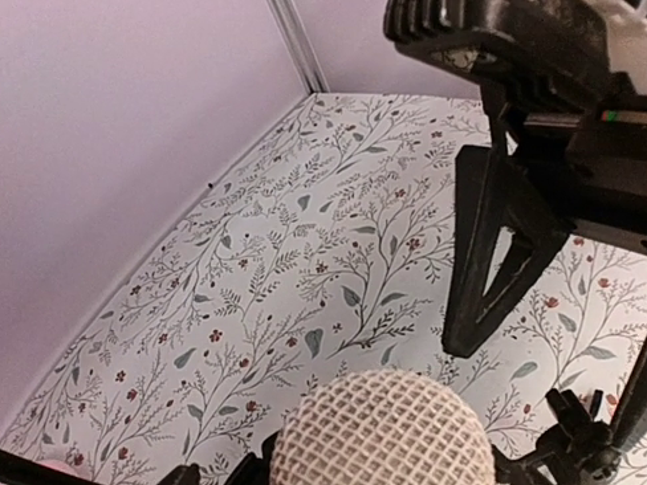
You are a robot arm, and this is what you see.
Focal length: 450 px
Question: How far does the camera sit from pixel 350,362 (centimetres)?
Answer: 41.0 centimetres

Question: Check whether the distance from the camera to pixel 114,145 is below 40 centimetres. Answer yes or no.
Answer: no

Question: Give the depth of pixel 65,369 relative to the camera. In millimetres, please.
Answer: 554 millimetres

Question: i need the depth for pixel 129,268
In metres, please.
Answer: 0.659 metres

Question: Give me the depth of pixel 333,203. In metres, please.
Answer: 0.582 metres

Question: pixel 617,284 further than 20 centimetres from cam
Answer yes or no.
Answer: yes

